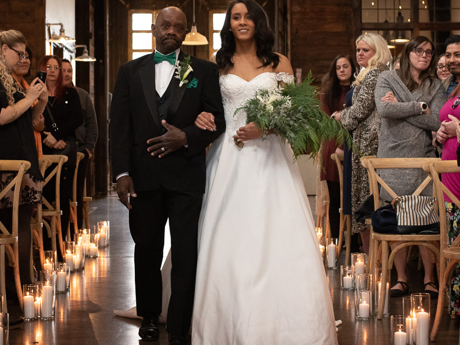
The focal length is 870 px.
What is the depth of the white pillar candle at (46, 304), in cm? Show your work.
Edge pixels: (48, 284), (47, 319)
True span ≈ 21.8 cm
Apparent span = √((48 - 47)² + (319 - 284)²) = 35 px
Distance = focal length × true span / apparent span = 870 × 21.8 / 35 = 541.9 cm
